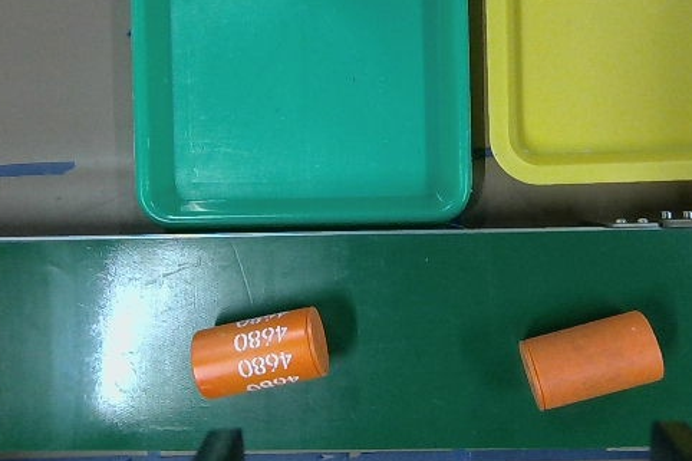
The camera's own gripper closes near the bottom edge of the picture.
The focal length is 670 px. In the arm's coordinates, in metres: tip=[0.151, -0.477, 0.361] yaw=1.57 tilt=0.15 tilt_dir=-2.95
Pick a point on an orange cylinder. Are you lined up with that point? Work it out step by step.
Orange cylinder: pixel (606, 356)
Going straight down, the gripper lands at: (426, 299)
Gap right in the image: about 0.115 m
Gap up in the image: about -0.037 m
Image right, in the arm's axes = (cos(yaw), sin(yaw)) = (cos(1.57), sin(1.57)) = (0.001, 1.000)
Image up, in the arm's axes = (-sin(yaw), cos(yaw)) = (-1.000, 0.001)
Move = gap right * image right + gap up * image up = 0.115 * (0.001, 1.000) + (-0.037) * (-1.000, 0.001) = (0.037, 0.115) m
Goal = tip + move = (0.151, -0.477) + (0.037, 0.115) = (0.188, -0.362) m
Length of the move = sqrt(0.037^2 + 0.115^2) = 0.121 m
Lined up (within 0.02 m)? 0.121 >= 0.02, so no
